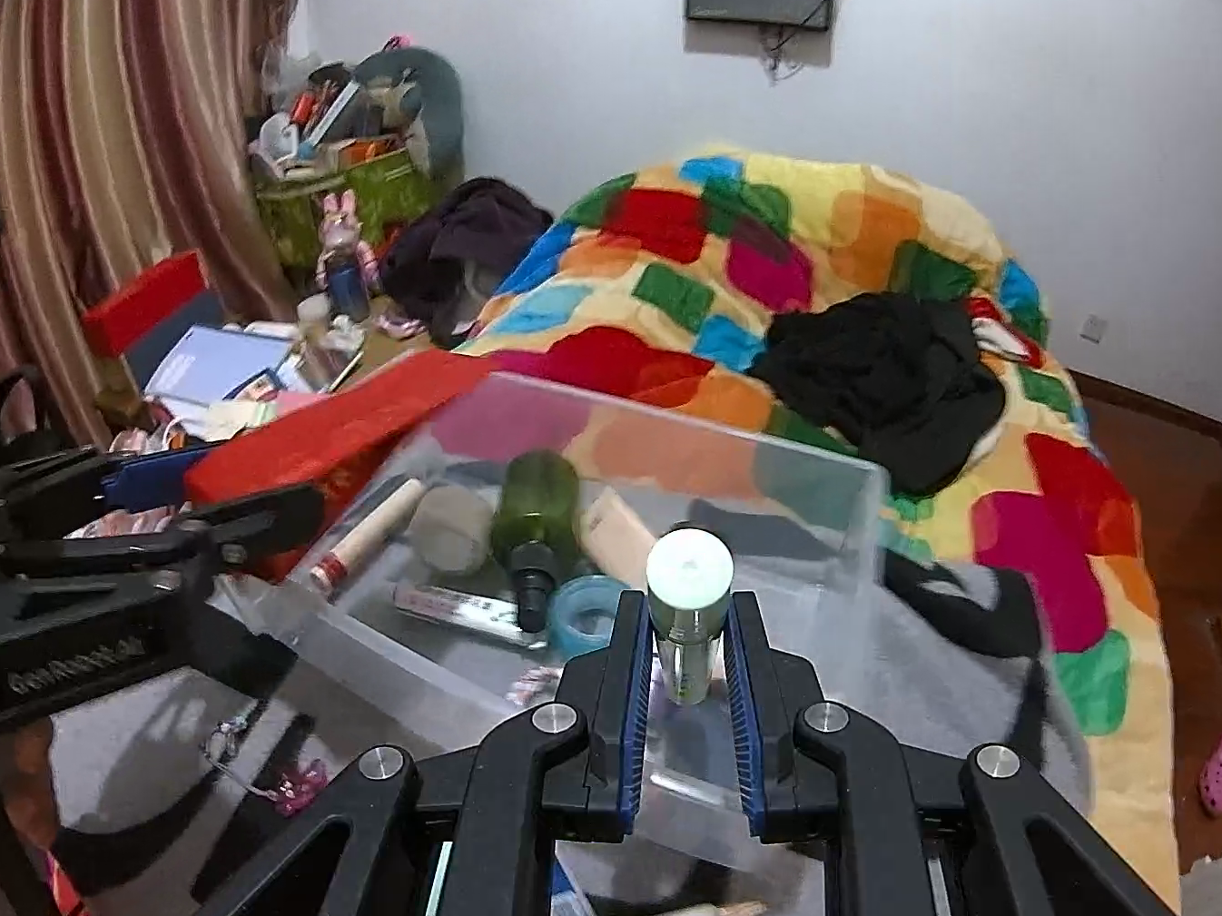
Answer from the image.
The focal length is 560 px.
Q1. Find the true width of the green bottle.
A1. 4.0 cm

